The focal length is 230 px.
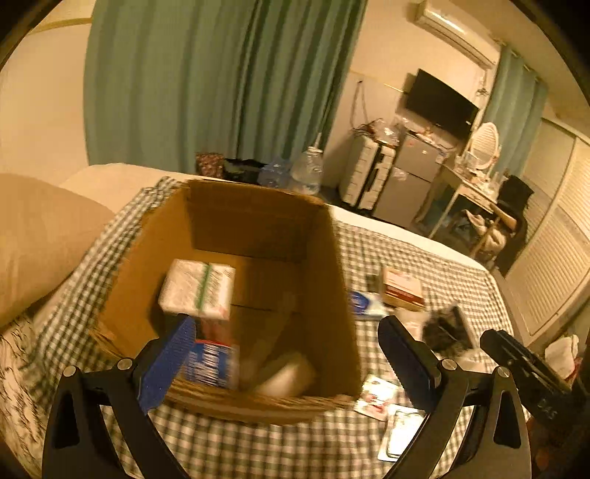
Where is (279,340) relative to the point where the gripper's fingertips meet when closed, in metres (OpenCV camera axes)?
(-0.009, 0.094, 0.180)

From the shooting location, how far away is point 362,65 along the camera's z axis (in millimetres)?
1337

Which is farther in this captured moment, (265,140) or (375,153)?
(265,140)

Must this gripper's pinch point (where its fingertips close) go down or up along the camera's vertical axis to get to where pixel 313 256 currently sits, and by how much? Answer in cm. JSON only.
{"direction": "up", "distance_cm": 2.8}

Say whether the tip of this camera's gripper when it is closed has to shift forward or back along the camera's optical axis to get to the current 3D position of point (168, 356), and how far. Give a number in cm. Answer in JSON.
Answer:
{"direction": "back", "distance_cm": 5.6}

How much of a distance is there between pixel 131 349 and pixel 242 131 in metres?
2.124

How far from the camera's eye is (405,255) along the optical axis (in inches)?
19.73

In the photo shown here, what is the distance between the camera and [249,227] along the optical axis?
0.360m

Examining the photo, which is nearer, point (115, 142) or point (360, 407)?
point (360, 407)

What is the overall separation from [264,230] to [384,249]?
30.1 cm

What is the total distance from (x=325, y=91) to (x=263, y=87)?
1.803ft

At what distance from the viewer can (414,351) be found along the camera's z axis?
72mm

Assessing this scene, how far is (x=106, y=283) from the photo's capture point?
299mm

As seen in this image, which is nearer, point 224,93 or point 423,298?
point 423,298

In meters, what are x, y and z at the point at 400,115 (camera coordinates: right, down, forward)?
(1.000, -1.193, 1.528)

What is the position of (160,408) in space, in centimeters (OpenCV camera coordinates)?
(-15.8, 19.7, 20.3)

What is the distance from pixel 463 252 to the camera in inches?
53.74

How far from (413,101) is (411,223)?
3.784 ft

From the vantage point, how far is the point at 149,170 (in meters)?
0.560

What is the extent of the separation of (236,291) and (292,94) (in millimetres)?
1939

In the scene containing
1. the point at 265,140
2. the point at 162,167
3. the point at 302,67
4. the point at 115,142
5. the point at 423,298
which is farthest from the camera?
the point at 265,140

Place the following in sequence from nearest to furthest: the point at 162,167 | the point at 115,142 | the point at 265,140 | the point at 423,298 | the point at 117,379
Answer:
the point at 117,379
the point at 423,298
the point at 115,142
the point at 162,167
the point at 265,140

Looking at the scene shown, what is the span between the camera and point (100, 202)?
42.1cm

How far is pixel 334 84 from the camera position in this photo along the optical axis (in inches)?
59.97

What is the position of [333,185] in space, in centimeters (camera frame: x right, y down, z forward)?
(46.2, -63.6, 209.0)

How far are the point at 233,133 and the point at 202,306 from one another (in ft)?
6.772

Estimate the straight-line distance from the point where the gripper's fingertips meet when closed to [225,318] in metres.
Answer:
0.123
